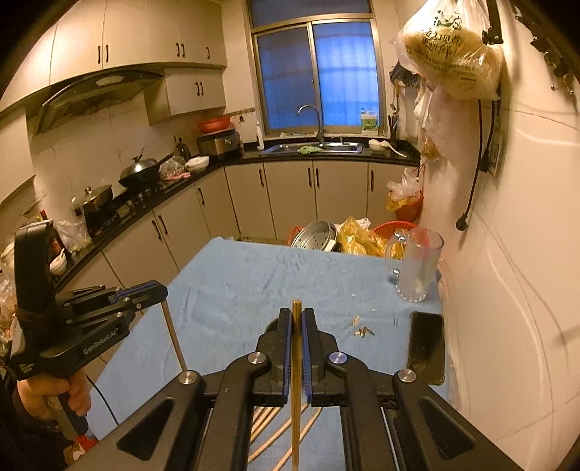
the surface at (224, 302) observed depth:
50.4 centimetres.
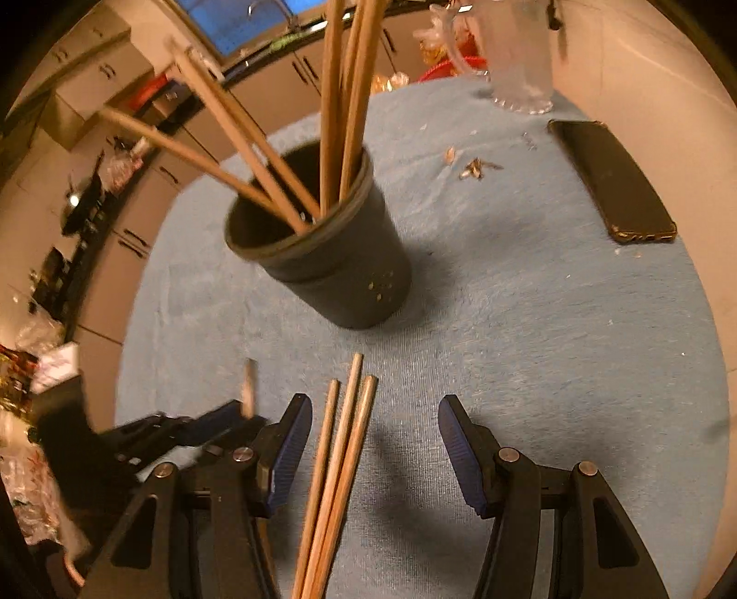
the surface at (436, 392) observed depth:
16.3 centimetres.
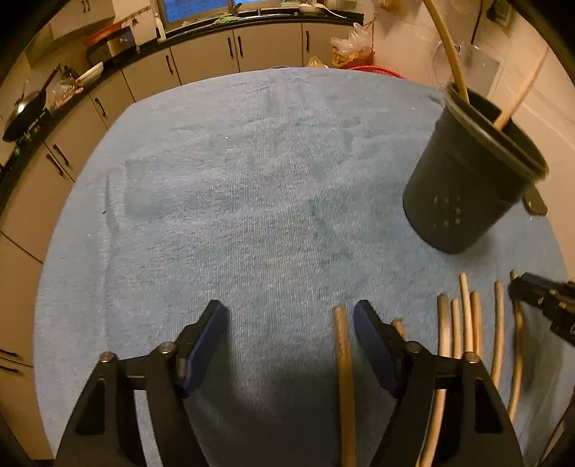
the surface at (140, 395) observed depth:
9.5 centimetres.
